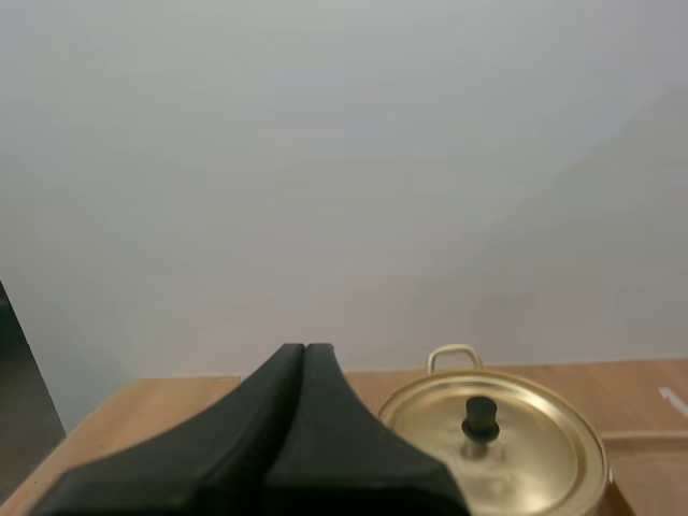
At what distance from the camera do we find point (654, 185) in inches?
17.75

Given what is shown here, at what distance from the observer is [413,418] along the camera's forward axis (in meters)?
0.36

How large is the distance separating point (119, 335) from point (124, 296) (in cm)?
6.1

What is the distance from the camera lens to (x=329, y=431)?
6.7 cm

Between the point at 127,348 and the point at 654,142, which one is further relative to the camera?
the point at 127,348

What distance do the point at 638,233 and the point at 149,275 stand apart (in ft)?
1.90

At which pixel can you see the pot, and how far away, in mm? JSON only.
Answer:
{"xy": [506, 450], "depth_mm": 306}

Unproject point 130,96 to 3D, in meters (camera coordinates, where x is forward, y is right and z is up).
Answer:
(0.437, -0.233, 0.170)

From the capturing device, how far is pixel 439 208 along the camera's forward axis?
0.47 metres

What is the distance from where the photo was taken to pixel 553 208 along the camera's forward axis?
46.5 centimetres

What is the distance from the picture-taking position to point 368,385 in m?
0.52

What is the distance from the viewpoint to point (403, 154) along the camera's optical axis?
0.45 metres

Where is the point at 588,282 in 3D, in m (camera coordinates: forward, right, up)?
(0.491, 0.280, -0.030)

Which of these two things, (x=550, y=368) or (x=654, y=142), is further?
(x=550, y=368)

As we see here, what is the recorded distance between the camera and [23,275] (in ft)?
1.72

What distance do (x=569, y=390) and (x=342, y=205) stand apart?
13.27 inches

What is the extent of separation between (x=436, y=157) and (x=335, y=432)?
0.42 metres

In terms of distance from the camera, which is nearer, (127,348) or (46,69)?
(46,69)
